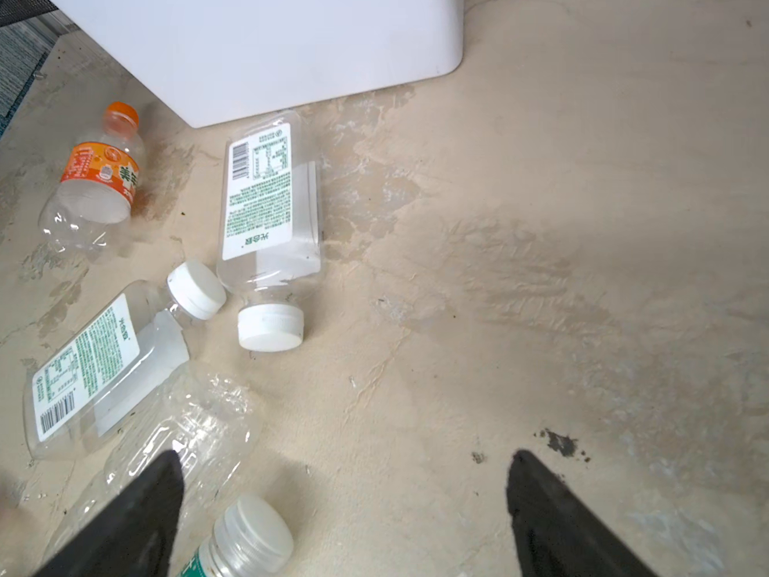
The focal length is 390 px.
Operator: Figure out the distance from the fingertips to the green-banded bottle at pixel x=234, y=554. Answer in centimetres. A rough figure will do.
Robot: approx. 14 cm
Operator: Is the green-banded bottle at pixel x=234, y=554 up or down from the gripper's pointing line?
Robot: down
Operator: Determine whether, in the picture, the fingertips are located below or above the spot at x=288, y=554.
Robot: above
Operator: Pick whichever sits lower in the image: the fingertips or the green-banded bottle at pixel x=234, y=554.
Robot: the green-banded bottle at pixel x=234, y=554
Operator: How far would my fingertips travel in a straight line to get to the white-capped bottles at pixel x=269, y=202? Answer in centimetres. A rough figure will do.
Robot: approx. 19 cm
